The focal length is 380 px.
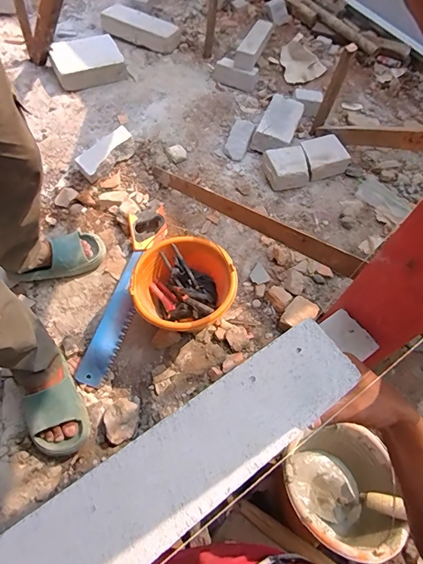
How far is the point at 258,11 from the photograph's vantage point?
73.85 inches

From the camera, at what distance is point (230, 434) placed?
0.302 m

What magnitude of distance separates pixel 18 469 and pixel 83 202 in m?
0.783

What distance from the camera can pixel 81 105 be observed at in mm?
1416

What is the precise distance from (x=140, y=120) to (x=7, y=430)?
1.101m

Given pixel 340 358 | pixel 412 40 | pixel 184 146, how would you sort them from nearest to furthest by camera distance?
pixel 340 358
pixel 184 146
pixel 412 40

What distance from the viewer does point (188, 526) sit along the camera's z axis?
270mm

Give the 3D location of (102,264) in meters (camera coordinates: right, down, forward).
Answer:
(-0.318, -0.050, 1.098)

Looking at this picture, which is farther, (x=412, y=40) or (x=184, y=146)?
(x=412, y=40)

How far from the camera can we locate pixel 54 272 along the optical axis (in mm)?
1108

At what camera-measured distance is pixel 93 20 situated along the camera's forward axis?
67.75 inches

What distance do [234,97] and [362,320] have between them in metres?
1.287

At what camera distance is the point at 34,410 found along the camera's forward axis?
0.857 meters

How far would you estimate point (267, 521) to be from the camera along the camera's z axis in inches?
29.41

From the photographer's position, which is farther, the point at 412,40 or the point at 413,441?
the point at 412,40

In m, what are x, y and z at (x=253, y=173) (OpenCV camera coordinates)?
(0.147, -0.378, 1.313)

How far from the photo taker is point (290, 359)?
1.108 ft

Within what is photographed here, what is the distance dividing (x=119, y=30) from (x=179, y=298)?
1295 mm

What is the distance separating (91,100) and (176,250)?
852 mm

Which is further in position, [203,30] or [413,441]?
[203,30]

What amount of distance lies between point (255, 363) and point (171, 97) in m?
1.404

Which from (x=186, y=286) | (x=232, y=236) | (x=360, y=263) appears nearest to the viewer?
(x=360, y=263)

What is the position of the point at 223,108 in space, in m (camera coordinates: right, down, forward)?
(0.049, -0.678, 1.475)
